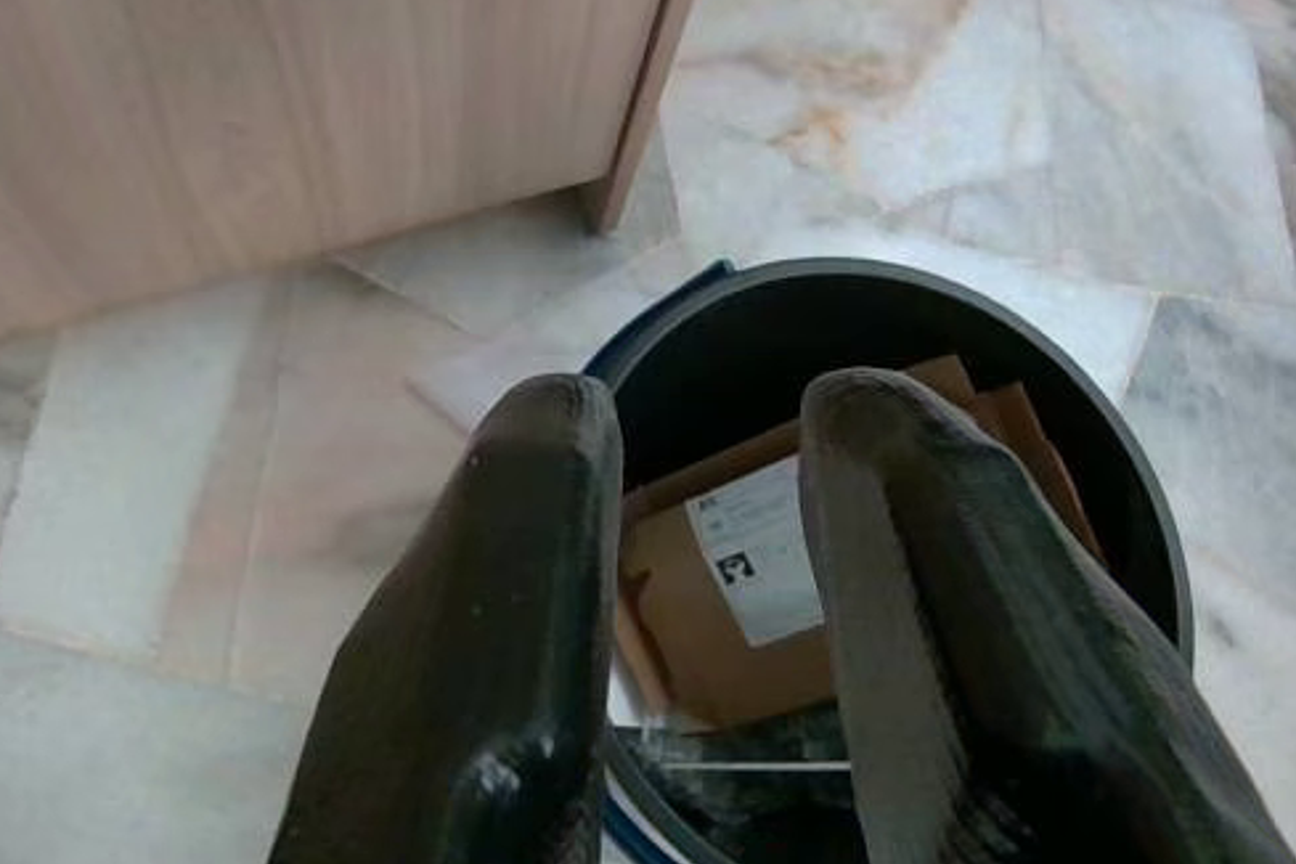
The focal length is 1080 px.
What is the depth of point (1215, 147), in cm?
96.5
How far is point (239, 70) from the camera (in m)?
0.48
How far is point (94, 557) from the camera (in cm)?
66.9
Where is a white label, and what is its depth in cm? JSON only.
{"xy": [743, 520], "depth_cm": 60.2}
